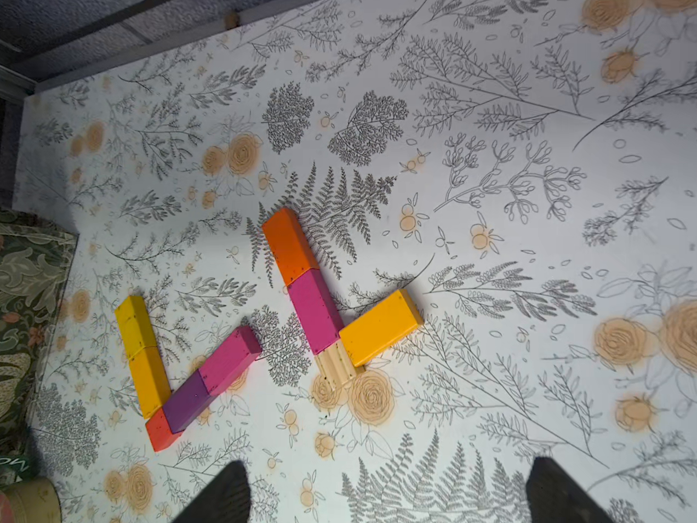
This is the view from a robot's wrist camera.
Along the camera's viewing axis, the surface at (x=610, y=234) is 21.8 centimetres out.
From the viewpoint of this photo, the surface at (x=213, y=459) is 36.0 centimetres away.
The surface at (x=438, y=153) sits 28.2 centimetres from the camera.
